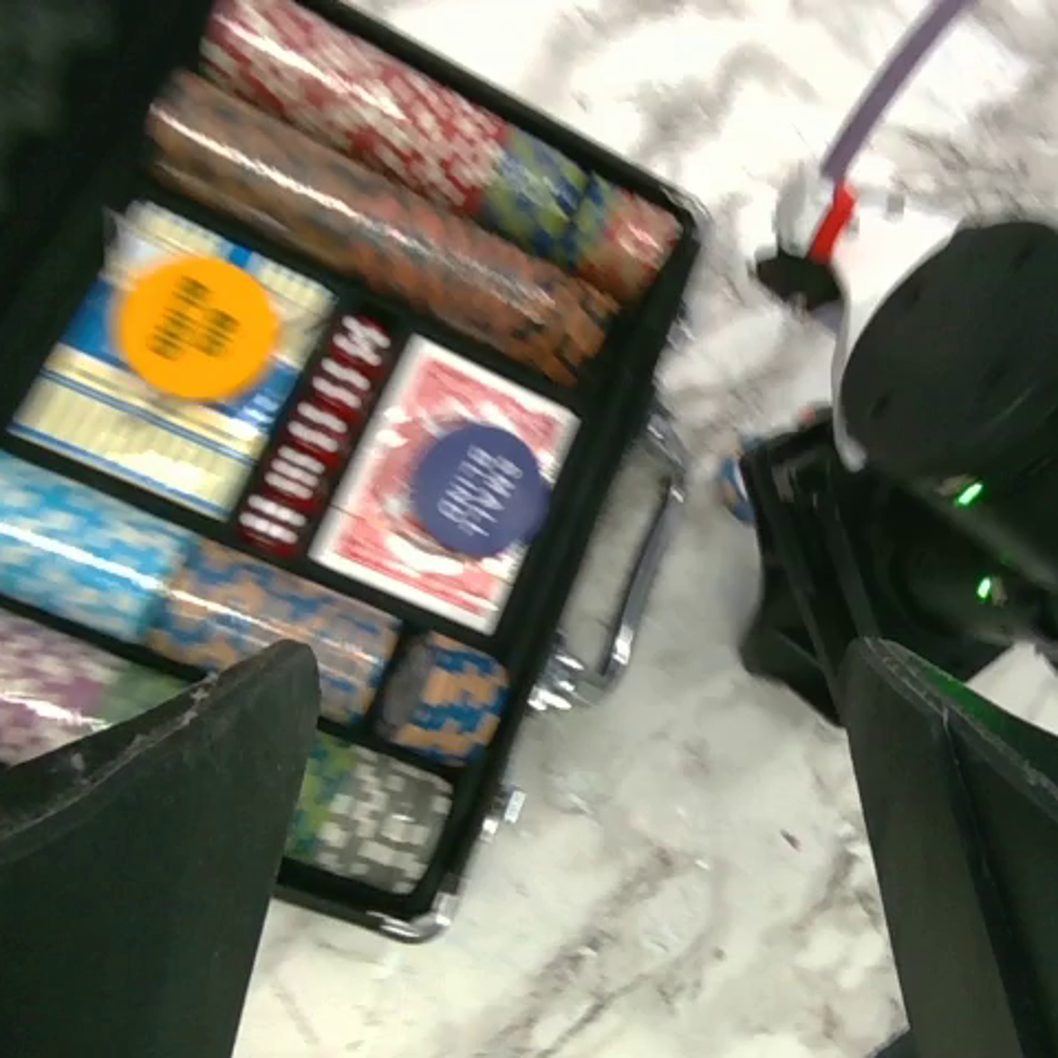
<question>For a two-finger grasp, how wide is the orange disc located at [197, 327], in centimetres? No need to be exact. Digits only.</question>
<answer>5</answer>
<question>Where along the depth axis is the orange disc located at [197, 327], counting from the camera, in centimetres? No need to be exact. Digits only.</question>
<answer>31</answer>
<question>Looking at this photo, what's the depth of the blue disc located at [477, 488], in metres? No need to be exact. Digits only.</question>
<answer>0.34</answer>
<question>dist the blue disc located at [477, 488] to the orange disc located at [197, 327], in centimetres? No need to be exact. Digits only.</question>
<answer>10</answer>
